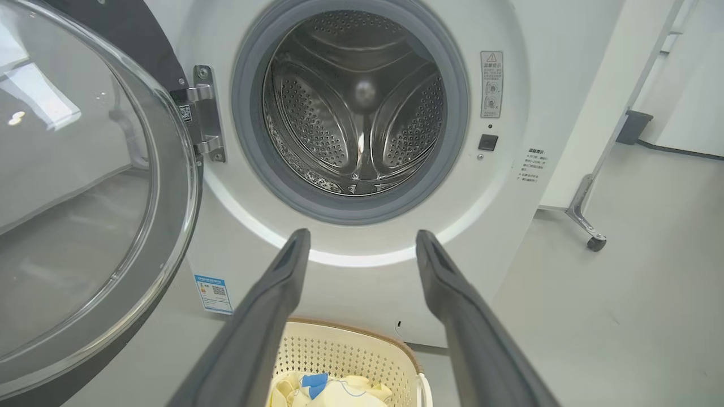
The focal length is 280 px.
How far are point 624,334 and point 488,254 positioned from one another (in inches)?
23.00

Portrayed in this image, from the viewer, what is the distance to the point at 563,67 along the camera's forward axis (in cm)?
31.0

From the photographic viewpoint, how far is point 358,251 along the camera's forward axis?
0.50 meters

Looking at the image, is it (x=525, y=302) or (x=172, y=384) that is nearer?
(x=172, y=384)

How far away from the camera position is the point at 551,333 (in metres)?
0.67

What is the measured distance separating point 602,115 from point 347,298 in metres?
1.07

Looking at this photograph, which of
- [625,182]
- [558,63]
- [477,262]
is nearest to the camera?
[558,63]

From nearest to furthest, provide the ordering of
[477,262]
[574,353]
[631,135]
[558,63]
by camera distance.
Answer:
[558,63], [477,262], [574,353], [631,135]

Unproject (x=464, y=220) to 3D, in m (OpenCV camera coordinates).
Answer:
(0.160, 0.035, 0.428)

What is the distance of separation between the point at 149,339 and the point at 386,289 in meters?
0.51

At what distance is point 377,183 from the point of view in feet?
1.49

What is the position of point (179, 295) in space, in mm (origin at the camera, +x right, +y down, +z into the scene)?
(-439, 239, 672)

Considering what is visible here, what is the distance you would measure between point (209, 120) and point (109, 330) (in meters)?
0.27

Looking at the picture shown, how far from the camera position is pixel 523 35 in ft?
0.98

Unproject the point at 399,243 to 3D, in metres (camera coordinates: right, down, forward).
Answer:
(0.068, 0.079, 0.477)

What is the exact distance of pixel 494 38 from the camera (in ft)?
1.03

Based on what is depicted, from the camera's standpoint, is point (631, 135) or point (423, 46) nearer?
point (423, 46)

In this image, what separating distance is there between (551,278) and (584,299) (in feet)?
0.31

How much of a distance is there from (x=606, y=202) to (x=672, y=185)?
0.82 metres

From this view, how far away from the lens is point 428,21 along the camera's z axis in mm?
315

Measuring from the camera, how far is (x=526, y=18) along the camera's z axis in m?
0.29

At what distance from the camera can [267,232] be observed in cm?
48.9

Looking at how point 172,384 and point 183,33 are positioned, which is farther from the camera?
point 172,384
